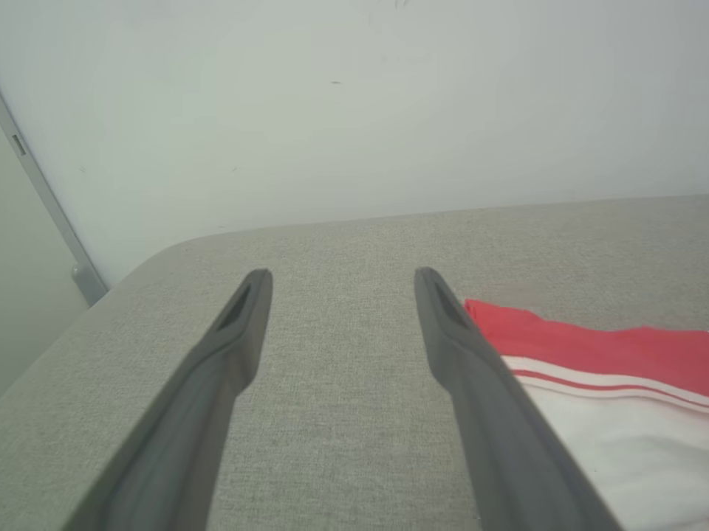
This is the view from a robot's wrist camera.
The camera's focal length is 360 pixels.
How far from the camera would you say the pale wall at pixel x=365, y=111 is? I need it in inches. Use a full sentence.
The distance between the lens and the pale wall at pixel x=365, y=111 is 23 inches.
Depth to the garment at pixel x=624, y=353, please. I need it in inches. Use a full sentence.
The photo places the garment at pixel x=624, y=353 at a depth of 9 inches.
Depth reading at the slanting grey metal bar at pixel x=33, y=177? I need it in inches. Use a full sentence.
The camera is separated from the slanting grey metal bar at pixel x=33, y=177 by 27 inches.
